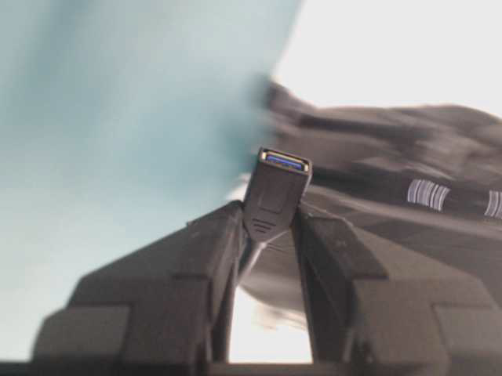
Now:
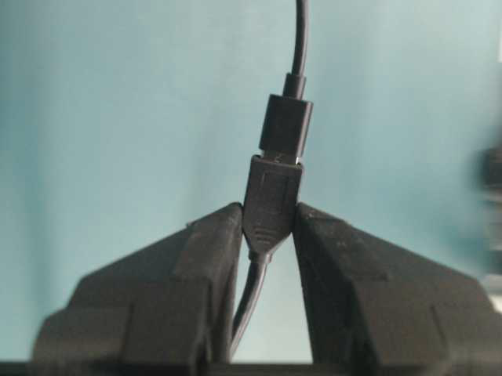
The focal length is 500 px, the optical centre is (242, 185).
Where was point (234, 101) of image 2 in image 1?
out of view
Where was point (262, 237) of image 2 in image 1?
moved
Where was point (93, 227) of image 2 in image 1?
out of view
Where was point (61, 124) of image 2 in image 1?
out of view
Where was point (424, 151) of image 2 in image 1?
[215, 46]
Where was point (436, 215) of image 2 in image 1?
[219, 110]
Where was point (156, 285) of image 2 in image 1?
on the gripper
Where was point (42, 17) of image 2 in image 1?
out of view
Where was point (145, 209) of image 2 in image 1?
out of view
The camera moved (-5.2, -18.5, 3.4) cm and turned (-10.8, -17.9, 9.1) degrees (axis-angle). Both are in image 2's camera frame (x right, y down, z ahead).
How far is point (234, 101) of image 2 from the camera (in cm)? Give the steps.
Match in image 1: out of view, so can't triangulate
Depth by eye ≈ 25.4 cm
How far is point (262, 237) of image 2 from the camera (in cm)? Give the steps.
Match in image 1: it moved, so can't triangulate
Depth by eye ≈ 15.5 cm
